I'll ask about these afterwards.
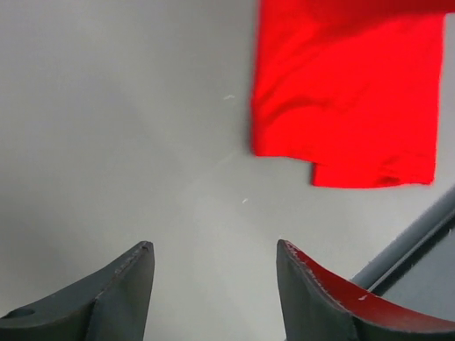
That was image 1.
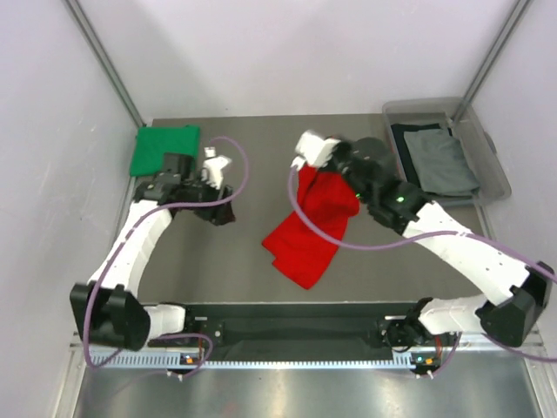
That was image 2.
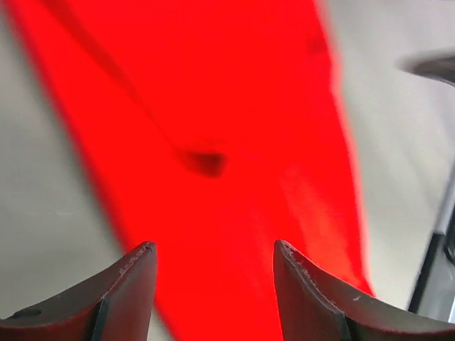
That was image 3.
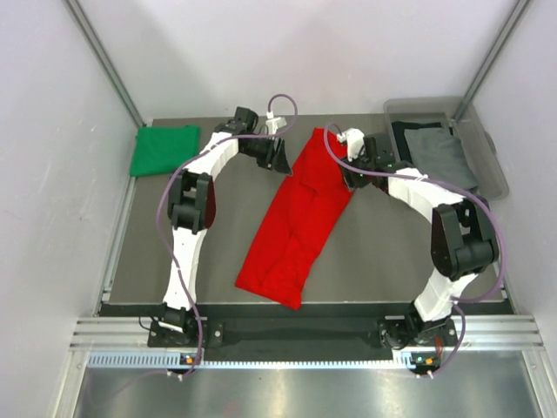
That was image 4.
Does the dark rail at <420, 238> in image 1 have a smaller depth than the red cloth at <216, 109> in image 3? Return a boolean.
false

